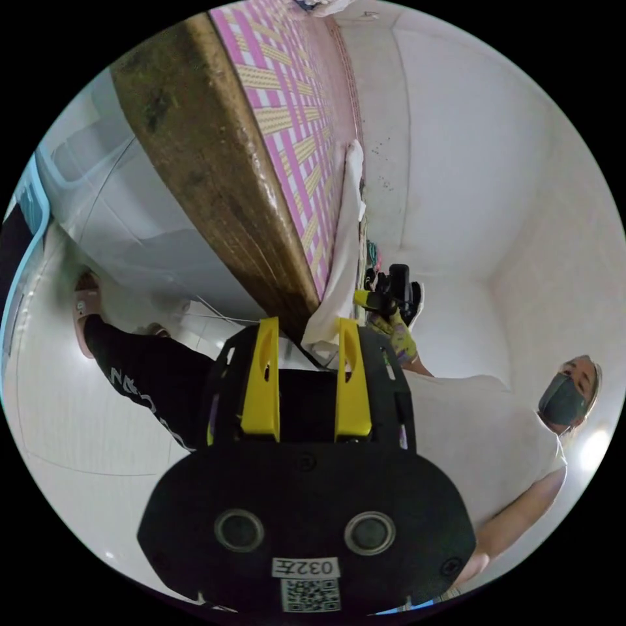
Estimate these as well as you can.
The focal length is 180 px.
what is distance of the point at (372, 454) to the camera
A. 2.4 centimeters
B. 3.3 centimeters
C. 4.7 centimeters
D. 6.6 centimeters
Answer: C
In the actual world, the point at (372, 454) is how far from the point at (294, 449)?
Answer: 2.5 centimeters
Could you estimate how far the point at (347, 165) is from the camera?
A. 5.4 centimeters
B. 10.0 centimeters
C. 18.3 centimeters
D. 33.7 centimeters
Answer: D
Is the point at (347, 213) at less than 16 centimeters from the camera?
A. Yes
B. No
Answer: B
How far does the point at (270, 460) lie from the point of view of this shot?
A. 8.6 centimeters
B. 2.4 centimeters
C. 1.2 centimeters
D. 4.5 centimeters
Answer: D
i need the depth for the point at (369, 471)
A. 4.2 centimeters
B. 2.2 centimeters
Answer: A
